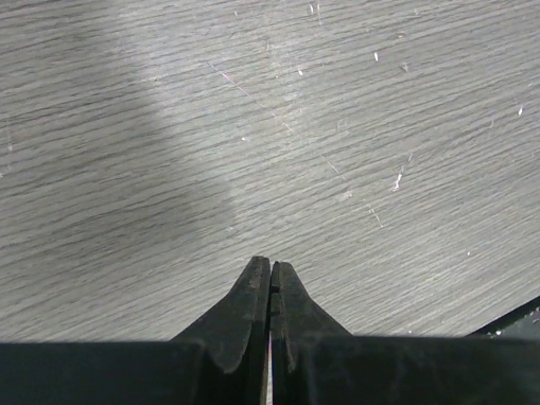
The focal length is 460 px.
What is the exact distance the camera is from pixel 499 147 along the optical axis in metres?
0.230

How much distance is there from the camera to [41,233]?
153 mm

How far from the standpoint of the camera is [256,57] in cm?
16.4

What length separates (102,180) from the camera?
0.511ft

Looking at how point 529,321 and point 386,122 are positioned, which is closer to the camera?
point 386,122

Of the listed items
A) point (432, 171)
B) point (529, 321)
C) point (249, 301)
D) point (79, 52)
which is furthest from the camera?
point (529, 321)

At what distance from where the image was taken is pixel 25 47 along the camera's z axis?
135mm

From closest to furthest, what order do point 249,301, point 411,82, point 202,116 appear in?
point 249,301 → point 202,116 → point 411,82

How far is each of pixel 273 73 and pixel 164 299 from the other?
3.77 inches

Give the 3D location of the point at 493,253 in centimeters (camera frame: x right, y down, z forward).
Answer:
(12.7, 2.9, 25.7)

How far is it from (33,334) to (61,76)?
0.091 meters

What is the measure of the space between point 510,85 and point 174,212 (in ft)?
0.560

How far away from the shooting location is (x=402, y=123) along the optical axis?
0.658ft

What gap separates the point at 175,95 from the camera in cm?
15.7

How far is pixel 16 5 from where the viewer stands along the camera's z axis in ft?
0.429

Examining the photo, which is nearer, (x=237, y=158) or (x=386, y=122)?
(x=237, y=158)

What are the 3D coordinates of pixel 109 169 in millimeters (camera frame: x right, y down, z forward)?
(-54, -11, 156)

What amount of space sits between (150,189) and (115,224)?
17 millimetres

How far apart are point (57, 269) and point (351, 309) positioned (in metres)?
0.134

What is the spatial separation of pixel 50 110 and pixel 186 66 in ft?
0.148

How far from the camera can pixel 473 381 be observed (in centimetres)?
3.2

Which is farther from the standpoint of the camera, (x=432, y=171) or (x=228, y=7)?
(x=432, y=171)

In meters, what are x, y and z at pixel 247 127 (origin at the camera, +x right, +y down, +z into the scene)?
(-0.008, -0.028, 0.171)
